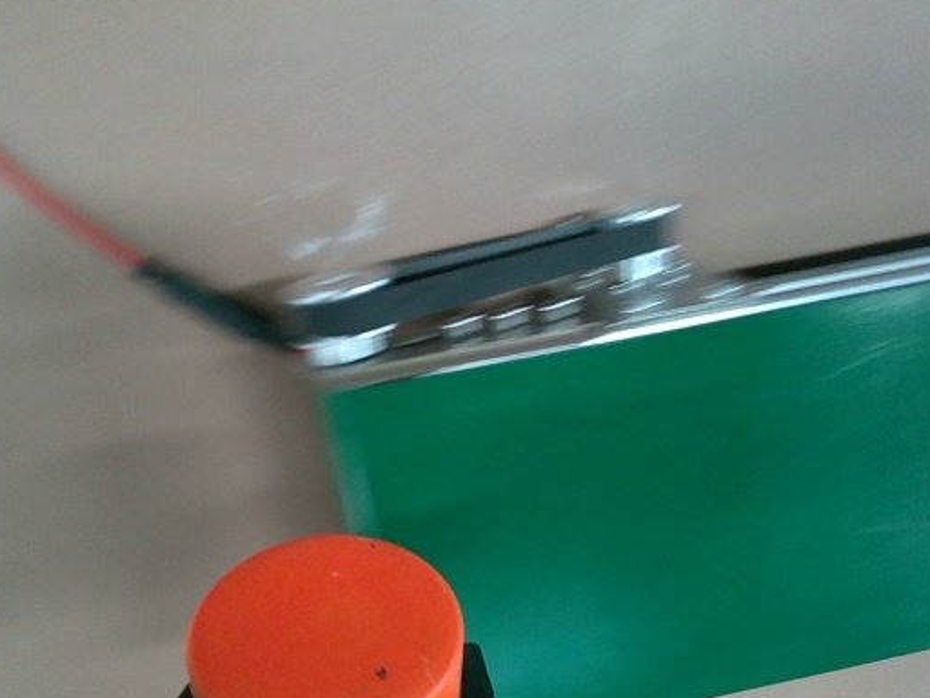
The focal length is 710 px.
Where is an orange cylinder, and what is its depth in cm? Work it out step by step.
Location: (324, 649)
Opposite edges: (191, 690), (458, 690)
Span in the image = 458 - 191 = 267 px
Actual span: about 4.2 cm
Distance = focal length * actual span / span in the image = 710 * 4.2 / 267 = 11.2 cm
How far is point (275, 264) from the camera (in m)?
0.25
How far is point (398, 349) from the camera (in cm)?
20.0
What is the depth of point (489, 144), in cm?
24.1
